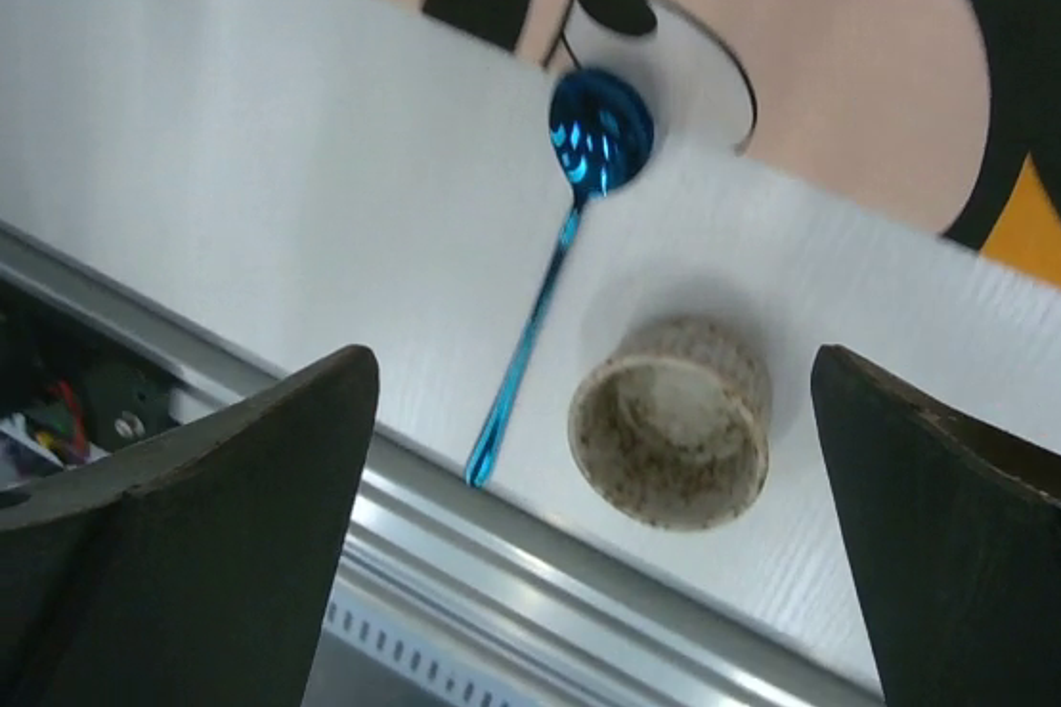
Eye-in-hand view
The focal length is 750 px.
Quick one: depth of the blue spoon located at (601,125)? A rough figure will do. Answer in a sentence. Looking through the camera, the blue spoon located at (601,125) is about 25 cm away.
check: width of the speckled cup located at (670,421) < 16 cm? yes
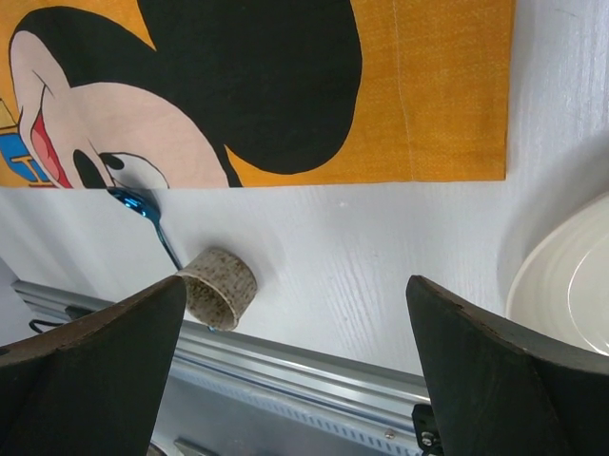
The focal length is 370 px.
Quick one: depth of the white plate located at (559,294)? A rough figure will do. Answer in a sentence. Looking through the camera, the white plate located at (559,294) is about 21 cm away.
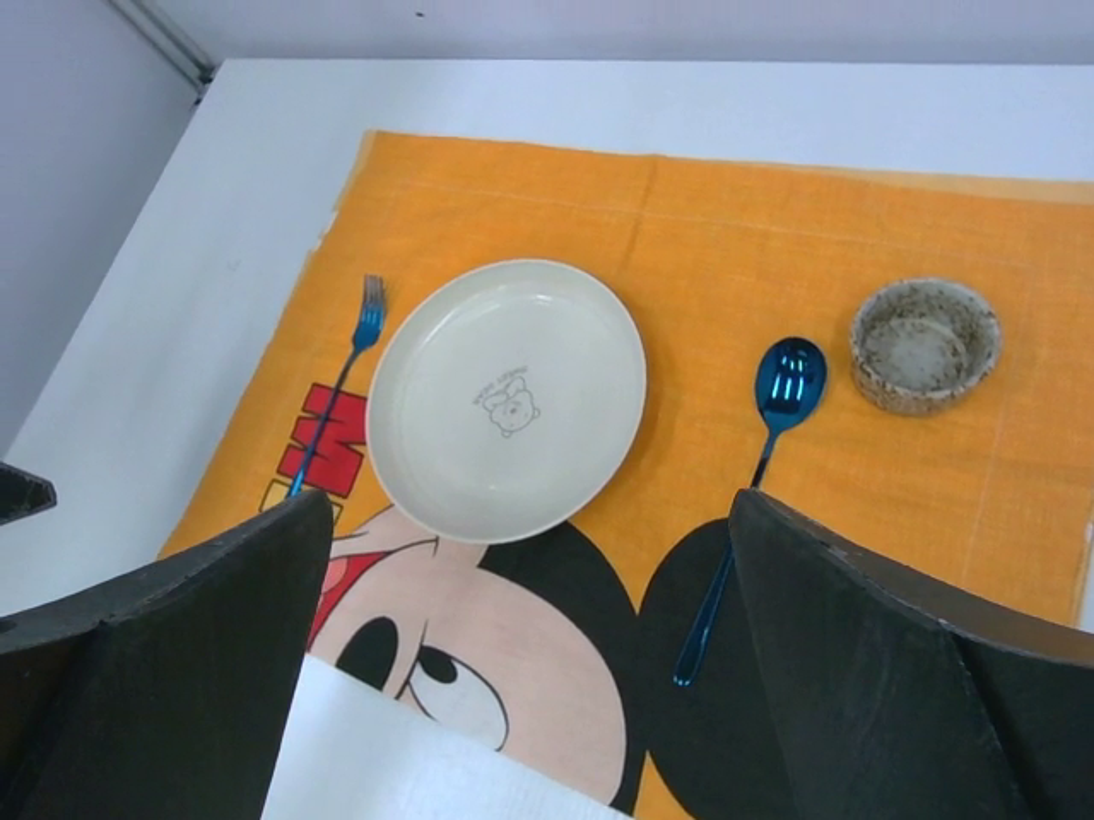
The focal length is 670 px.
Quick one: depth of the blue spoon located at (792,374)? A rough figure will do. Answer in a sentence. Looking through the camera, the blue spoon located at (792,374) is about 38 cm away.
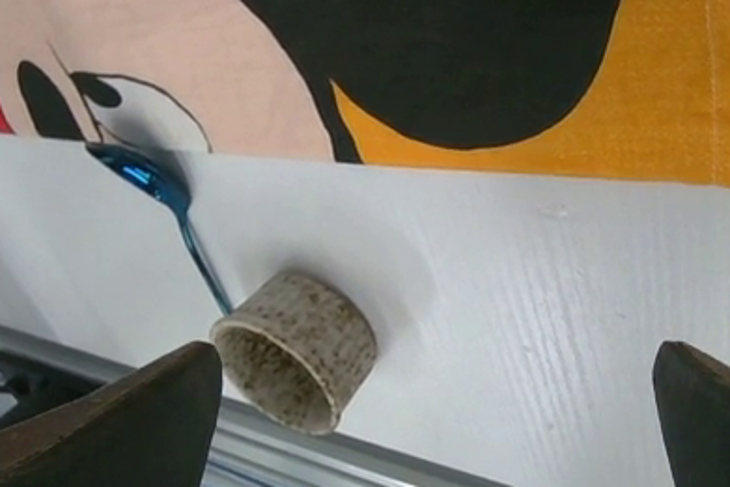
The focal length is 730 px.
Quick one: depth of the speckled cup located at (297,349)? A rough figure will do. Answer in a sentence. Looking through the camera, the speckled cup located at (297,349) is about 31 cm away.
